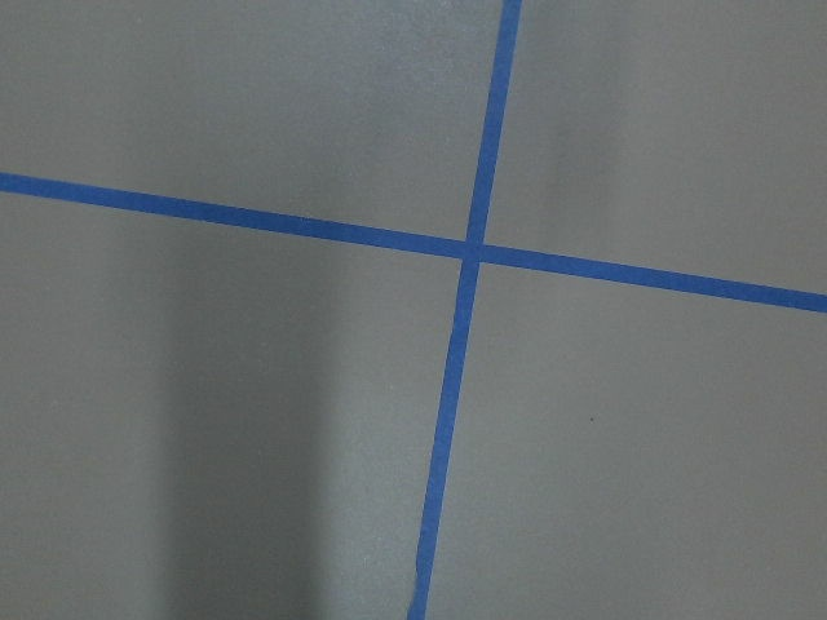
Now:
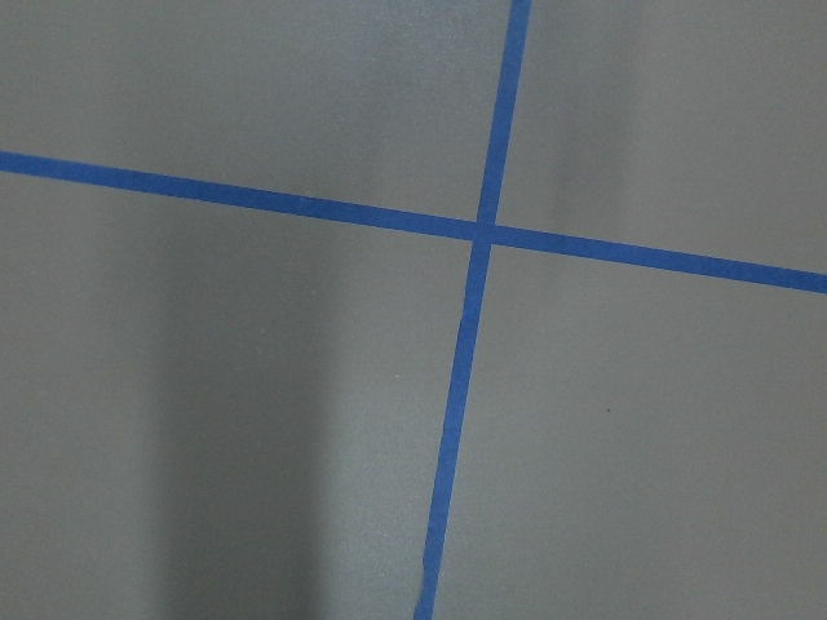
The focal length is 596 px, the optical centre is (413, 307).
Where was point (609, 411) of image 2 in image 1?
[592, 420]
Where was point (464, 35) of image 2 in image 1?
[454, 67]
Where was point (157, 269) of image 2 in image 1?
[164, 285]
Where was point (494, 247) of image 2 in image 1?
[482, 265]
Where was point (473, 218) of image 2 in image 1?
[463, 238]
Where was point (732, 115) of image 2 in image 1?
[705, 141]
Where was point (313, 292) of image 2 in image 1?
[312, 307]
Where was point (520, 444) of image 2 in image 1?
[508, 452]
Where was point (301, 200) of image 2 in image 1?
[301, 221]
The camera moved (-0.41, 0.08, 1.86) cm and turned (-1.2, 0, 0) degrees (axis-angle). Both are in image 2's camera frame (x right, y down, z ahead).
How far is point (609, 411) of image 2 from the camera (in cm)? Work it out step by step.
Same point in image 1: (592, 420)
Lens distortion: small
Without the rotation = (592, 420) rotated by (1.2, 0, 0) degrees = (591, 407)
Parallax in x = 591 − 609 = -18 px
Pixels from centre = 591 − 413 = 178 px
Depth = (focal length × move right − pixels from centre × move ahead) ÷ parallax = (596 × (-0.41) − 178 × 1.86) ÷ (-18) = (-244.36 − 331.08) ÷ (-18) = -575.44 ÷ (-18) = 32.0 cm
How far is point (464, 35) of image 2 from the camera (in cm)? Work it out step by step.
Same point in image 1: (454, 67)
Lens distortion: small
Without the rotation = (454, 67) rotated by (1.2, 0, 0) degrees = (454, 52)
Parallax in y = 52 − 35 = 17 px
Pixels from centre = 52 − 307 = -255 px
Depth = (focal length × move down − pixels from centre × move ahead) ÷ parallax = (596 × 0.08 − (-255) × 1.86) ÷ 17 = (47.68 − (-474.3)) ÷ 17 = 521.98 ÷ 17 = 30.7 cm
